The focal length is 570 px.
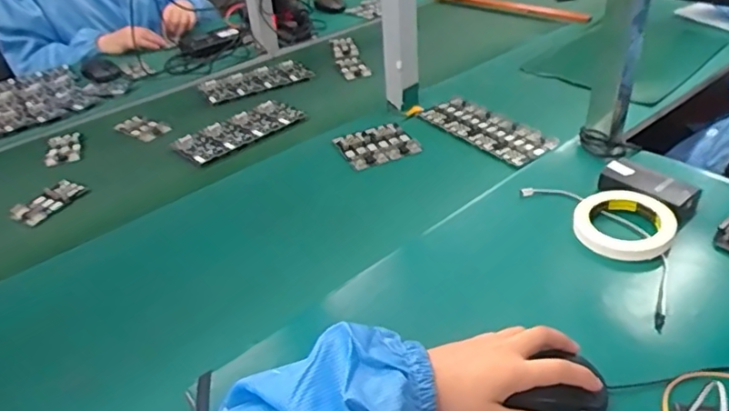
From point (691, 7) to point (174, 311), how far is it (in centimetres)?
123.2

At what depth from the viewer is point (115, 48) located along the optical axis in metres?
1.359

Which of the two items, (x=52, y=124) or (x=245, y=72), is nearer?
(x=52, y=124)

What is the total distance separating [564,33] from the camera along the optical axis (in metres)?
1.167

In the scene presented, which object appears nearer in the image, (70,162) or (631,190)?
(631,190)

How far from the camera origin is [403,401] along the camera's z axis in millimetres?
410

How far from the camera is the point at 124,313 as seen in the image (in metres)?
0.787

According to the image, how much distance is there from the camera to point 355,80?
114.6 centimetres

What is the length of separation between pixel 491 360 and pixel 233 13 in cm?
124.1

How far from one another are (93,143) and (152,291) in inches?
14.06

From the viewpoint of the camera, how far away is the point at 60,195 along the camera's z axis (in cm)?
86.5

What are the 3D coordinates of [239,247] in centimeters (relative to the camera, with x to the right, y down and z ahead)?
(-17.6, 6.0, 80.8)

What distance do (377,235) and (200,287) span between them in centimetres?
26.4

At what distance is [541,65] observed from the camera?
109.5 centimetres

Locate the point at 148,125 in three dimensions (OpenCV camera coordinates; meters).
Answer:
(-0.392, -0.146, 1.041)

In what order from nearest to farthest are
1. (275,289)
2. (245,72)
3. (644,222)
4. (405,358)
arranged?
1. (405,358)
2. (644,222)
3. (275,289)
4. (245,72)

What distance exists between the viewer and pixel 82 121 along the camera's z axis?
107.3 centimetres

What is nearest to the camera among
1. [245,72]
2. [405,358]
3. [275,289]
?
[405,358]

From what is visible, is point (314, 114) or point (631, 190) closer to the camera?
point (631, 190)

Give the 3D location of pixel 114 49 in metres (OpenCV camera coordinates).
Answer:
(-0.592, -0.370, 1.359)

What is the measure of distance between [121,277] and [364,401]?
49.3 cm

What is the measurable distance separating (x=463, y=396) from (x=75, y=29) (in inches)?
54.06

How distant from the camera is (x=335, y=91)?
3.628 feet
